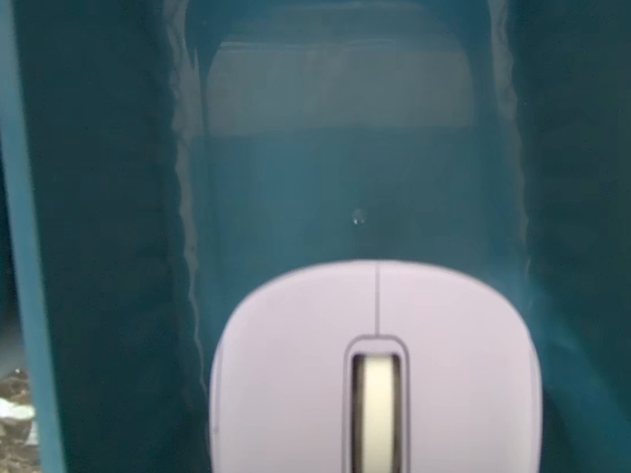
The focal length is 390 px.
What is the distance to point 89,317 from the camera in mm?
115

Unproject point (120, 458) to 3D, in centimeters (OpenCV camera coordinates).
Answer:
(-5.3, 5.8, 11.7)

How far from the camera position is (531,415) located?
5.9 centimetres

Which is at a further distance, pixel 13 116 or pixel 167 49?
pixel 167 49

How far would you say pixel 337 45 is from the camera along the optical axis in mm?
158

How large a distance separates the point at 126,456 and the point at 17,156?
0.08 metres

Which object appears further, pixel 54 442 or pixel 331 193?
pixel 331 193

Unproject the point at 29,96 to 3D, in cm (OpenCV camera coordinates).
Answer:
(-6.6, -3.1, 10.5)

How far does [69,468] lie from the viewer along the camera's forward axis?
0.10 m

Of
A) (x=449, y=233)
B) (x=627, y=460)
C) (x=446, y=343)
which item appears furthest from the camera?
(x=449, y=233)

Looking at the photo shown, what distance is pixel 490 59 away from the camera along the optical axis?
151mm

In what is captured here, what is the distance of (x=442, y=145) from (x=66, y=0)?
12.6 cm

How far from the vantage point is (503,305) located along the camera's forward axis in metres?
0.06

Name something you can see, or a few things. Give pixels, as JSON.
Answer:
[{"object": "purple mouse", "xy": [376, 414]}, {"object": "blue box", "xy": [92, 205]}]

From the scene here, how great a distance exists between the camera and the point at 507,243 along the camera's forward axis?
0.500ft

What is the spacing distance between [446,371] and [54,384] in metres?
0.09

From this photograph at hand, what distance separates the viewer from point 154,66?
15.5cm
